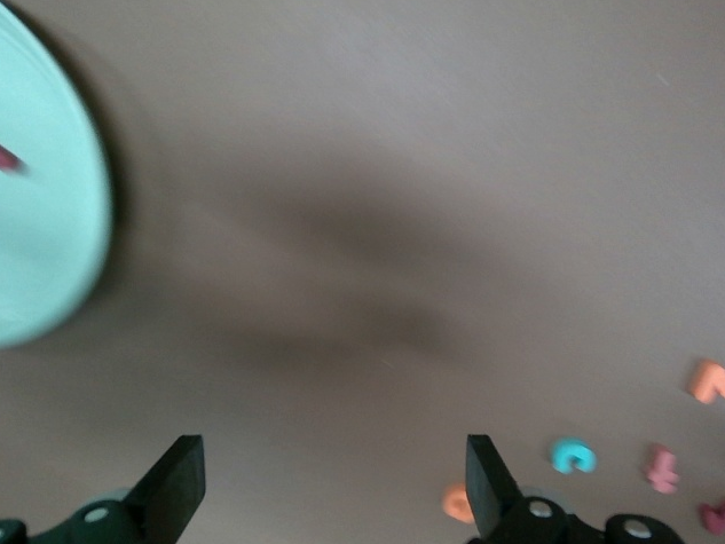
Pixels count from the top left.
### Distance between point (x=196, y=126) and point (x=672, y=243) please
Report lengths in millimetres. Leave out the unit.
271

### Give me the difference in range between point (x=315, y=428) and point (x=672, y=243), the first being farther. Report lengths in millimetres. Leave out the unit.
47

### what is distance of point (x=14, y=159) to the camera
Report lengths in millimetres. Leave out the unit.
238

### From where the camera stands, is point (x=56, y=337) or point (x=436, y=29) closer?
point (x=436, y=29)

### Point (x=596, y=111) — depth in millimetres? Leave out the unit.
228

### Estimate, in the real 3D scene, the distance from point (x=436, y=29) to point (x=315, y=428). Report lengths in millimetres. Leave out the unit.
247

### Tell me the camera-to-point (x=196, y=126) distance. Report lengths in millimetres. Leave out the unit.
236

